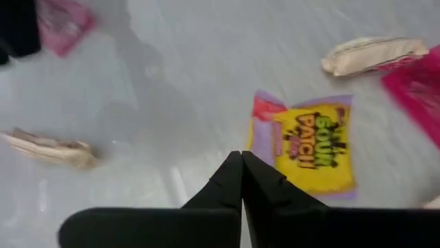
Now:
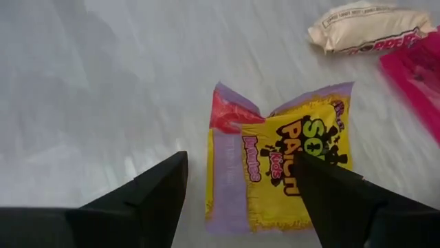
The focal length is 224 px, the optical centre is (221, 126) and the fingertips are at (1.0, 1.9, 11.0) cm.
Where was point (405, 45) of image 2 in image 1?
[402, 66]
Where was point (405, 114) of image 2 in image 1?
[404, 120]
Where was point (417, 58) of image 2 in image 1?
[414, 75]
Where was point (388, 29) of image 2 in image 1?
[384, 56]
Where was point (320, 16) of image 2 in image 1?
[331, 47]
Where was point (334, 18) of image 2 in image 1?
[339, 52]
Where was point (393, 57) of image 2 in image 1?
[393, 76]
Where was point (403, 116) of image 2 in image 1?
[402, 122]
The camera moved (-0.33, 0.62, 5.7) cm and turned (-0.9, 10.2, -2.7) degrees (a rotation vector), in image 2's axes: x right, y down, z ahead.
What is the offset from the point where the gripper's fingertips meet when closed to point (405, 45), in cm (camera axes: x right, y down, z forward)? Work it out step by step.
In image 1: (402, 66)
Lens distortion: small
Without the rotation = (402, 66) rotated by (0.9, -10.2, 2.7) degrees = (347, 76)
Disparity in x = 347 - 405 = -58 px
Pixels from centre = 347 - 221 = 126 px
Depth = (focal length × move right - pixels from centre × move ahead) / disparity = (224 × (-0.33) - 126 × 5.7) / (-58) = (-73.92 - 718.2) / (-58) = -792.12 / (-58) = 13.7 cm
Right of the camera ≈ 11.4 cm
Down from the camera ≈ -5.0 cm
Offset = (right, down, depth) - fingertips = (11.4, -5.0, 13.7) - (1.0, 1.9, 11.0) = (10.4, -6.9, 2.7) cm
Would the fingertips close on that exact spot? no
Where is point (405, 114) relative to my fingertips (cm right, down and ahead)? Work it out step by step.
In image 1: (404, 120)
Lens distortion: small
Without the rotation = (404, 120) rotated by (0.9, -10.2, 2.7) degrees = (346, 124)
Disparity in x = 346 - 405 = -59 px
Pixels from centre = 346 - 221 = 125 px
Depth = (focal length × move right - pixels from centre × move ahead) / disparity = (224 × (-0.33) - 125 × 5.7) / (-59) = (-73.92 - 712.5) / (-59) = -786.42 / (-59) = 13.3 cm
Right of the camera ≈ 11.1 cm
Down from the camera ≈ -0.7 cm
Offset = (right, down, depth) - fingertips = (11.1, -0.7, 13.3) - (1.0, 1.9, 11.0) = (10.1, -2.6, 2.3) cm
Would the fingertips close on that exact spot? no
